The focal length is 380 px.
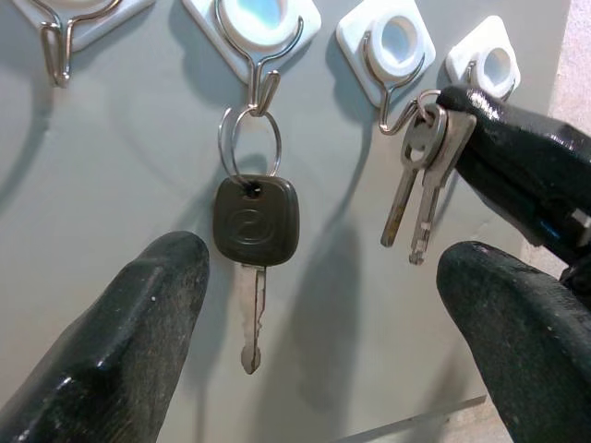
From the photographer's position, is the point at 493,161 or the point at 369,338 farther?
the point at 369,338

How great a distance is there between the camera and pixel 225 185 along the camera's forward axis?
13.7 cm

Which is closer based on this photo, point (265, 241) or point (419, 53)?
point (265, 241)

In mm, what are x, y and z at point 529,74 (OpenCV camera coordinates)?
(130, -84, 211)

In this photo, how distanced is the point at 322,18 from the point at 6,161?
0.12 metres

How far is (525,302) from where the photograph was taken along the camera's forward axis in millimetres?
69

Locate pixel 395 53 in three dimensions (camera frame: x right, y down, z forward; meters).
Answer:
(0.042, -0.074, 0.162)

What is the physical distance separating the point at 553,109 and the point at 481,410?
19.7 cm

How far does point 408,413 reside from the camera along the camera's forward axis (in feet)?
0.69

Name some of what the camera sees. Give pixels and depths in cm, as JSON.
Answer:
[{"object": "black key fob", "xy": [256, 220], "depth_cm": 13.6}]

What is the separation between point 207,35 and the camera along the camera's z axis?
131 mm

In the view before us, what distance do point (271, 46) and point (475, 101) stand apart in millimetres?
77

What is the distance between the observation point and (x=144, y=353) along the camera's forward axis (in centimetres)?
6.3

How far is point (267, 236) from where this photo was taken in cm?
13.7

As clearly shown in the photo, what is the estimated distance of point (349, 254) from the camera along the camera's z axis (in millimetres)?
177

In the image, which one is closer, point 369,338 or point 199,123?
point 199,123

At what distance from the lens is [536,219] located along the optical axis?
0.13m

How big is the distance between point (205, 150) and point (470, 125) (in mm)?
93
